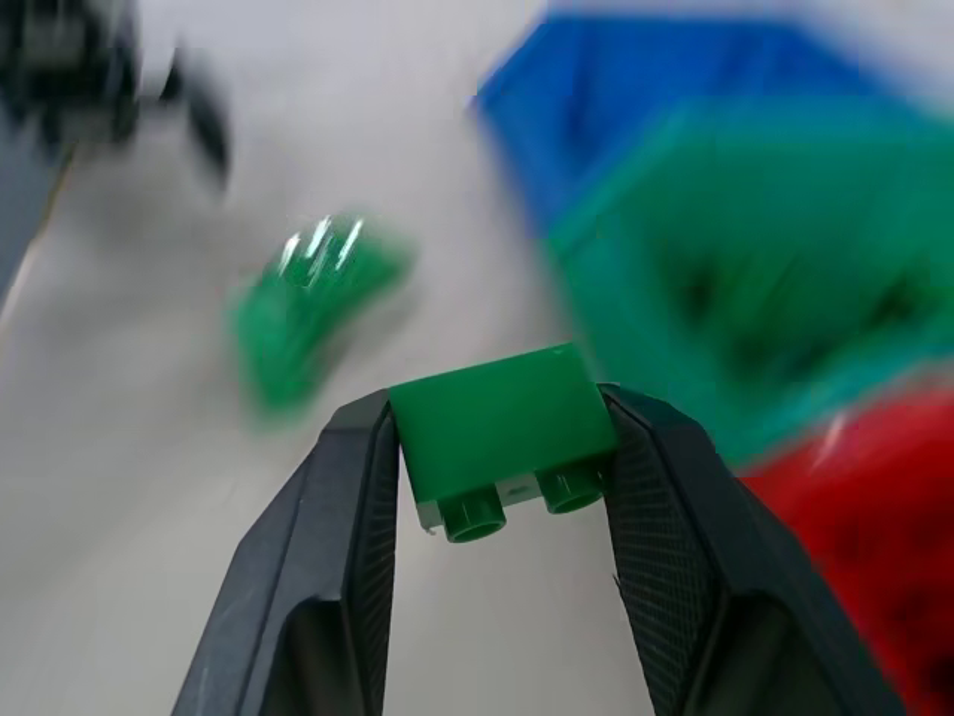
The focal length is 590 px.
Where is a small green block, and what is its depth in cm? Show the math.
Location: (504, 430)
Opposite edges: (407, 470), (609, 417)
Size in the image = √((609 - 407)² + (470 - 417)²) = 209 px
Real size ≈ 3.1 cm
Distance = focal length × real size / size in the image = 590 × 3.1 / 209 = 8.8 cm
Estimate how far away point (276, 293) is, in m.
0.227
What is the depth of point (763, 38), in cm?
33.0
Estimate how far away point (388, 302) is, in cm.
26.9
